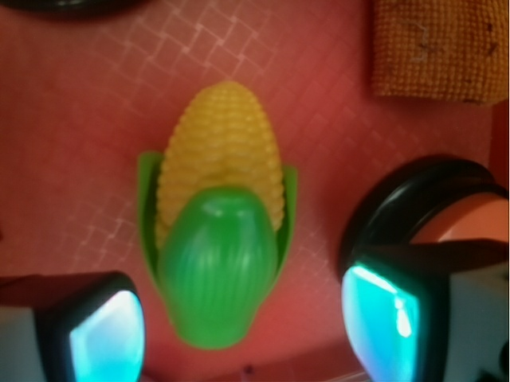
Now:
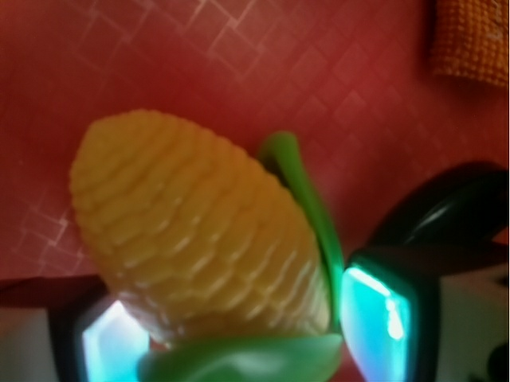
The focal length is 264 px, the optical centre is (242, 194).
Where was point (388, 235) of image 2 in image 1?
[360, 217]
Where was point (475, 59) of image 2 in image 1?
[401, 81]
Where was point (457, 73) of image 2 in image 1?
[389, 93]
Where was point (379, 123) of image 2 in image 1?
[340, 134]
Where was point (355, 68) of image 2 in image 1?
[315, 98]
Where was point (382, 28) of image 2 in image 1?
[332, 67]
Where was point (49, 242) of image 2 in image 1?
[107, 238]
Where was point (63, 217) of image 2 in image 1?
[119, 216]
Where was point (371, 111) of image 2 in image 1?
[333, 125]
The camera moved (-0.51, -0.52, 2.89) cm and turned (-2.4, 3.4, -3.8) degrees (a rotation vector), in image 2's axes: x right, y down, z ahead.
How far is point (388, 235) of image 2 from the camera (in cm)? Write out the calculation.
Match in image 1: (360, 217)
Lens distortion: small
Without the rotation = (360, 217) rotated by (2.4, -3.4, 3.8) degrees = (340, 213)
Shift in x = 340 - 388 = -48 px
Pixels from centre = 340 - 242 = 98 px
Depth = (focal length × move right - pixels from centre × move ahead) / shift = (264 × (-0.51) - 98 × 2.89) / (-48) = (-134.64 - 283.22) / (-48) = -417.86 / (-48) = 8.7 cm
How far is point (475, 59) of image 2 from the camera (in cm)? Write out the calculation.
Match in image 1: (401, 81)
Lens distortion: too large to triangulate
Depth by eye ≈ 5.4 cm
